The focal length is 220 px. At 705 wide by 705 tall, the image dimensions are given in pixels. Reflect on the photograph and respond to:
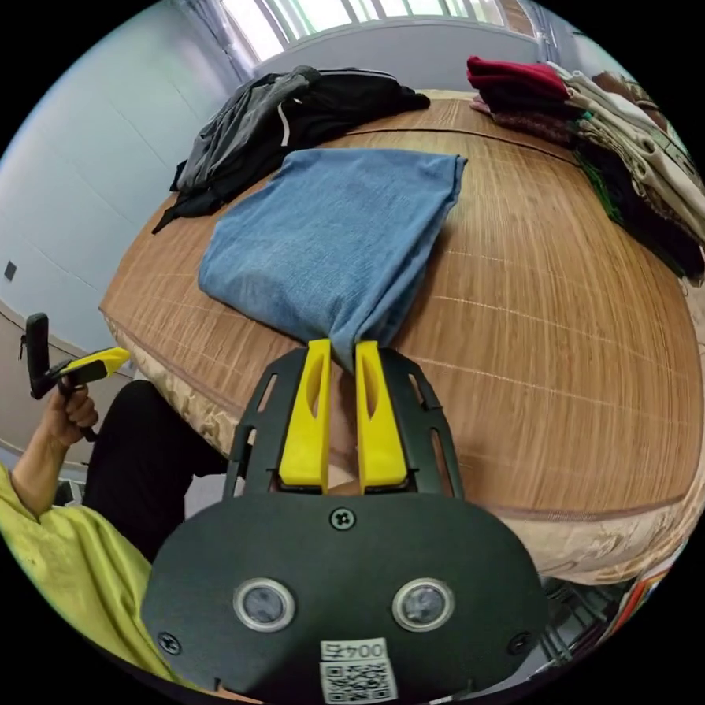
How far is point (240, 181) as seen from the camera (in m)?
0.409

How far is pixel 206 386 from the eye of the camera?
0.225m

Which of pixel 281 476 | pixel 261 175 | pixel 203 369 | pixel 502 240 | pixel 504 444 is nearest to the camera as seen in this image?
pixel 281 476

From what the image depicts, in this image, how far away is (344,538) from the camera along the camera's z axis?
0.133 feet

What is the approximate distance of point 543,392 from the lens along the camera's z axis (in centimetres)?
13.5

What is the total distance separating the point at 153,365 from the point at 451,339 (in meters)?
0.433

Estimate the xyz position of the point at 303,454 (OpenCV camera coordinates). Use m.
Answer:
(-0.016, 0.033, 0.066)

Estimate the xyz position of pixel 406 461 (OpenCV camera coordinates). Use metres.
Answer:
(0.018, 0.035, 0.064)

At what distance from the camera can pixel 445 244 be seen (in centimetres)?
20.9

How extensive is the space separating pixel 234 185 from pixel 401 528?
0.662 meters

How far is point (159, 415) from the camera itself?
0.924ft

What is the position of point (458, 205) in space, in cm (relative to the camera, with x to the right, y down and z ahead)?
(13.6, -18.8, 22.7)

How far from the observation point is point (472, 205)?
0.728ft

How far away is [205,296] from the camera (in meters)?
0.290

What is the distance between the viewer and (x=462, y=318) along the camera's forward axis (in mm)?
176

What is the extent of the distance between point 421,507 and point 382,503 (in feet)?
0.033

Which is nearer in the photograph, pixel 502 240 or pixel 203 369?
pixel 502 240

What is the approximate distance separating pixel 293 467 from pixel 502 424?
152 mm

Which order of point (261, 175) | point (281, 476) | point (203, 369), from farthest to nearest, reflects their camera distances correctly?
point (261, 175)
point (203, 369)
point (281, 476)

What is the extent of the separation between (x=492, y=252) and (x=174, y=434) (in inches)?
20.81

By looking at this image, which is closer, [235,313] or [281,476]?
[281,476]

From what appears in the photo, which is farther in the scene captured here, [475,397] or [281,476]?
[475,397]

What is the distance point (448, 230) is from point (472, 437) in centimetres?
21.5
